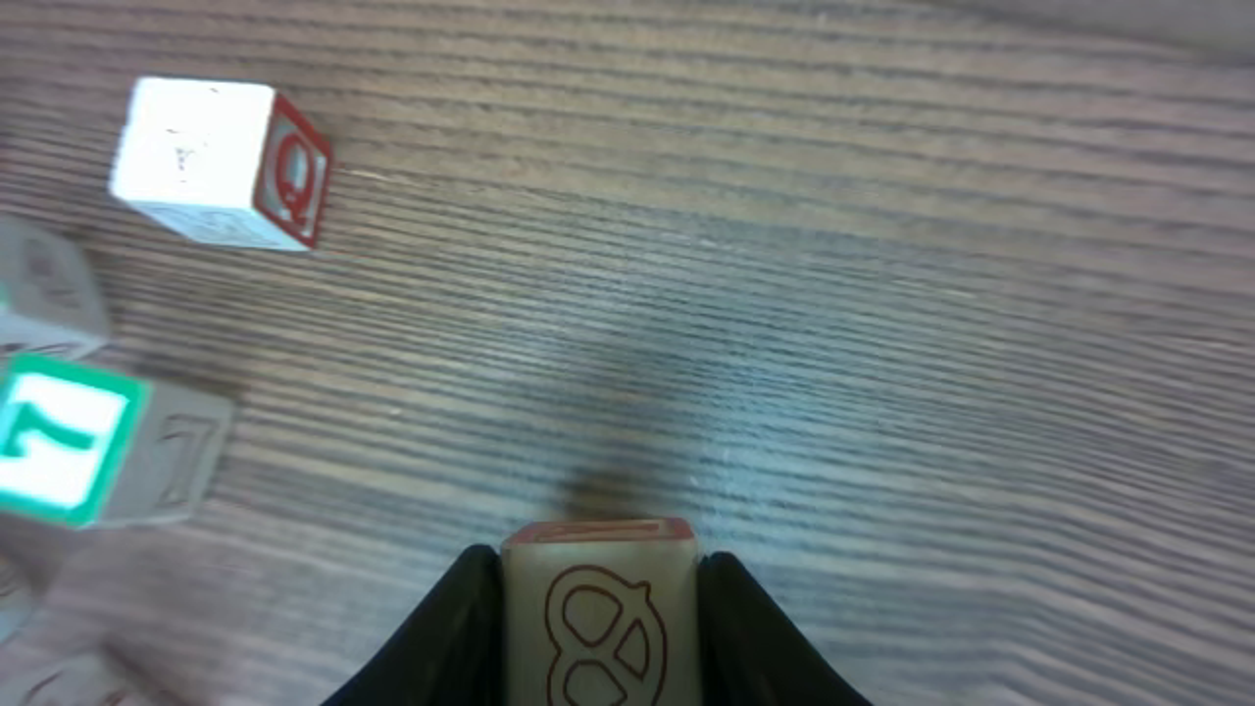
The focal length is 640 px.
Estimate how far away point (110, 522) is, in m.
0.127
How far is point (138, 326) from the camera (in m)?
0.161
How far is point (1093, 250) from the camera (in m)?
0.161
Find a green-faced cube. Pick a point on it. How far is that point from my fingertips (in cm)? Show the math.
Where the fingertips would meet: at (620, 584), depth ≈ 9.5 cm
Green-faced cube: at (110, 438), depth ≈ 12.4 cm
Forward = object depth - fingertip depth = 12.4 - 9.5 = 2.9 cm
Right of the fingertips ≈ -10.1 cm
Down from the fingertips ≈ -1.8 cm
Total distance = √(forward² + right² + down²) = √(2.9² + (-10.1)² + (-1.8)²) = 10.7 cm
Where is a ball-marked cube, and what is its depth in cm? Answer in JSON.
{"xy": [224, 155], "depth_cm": 13.6}
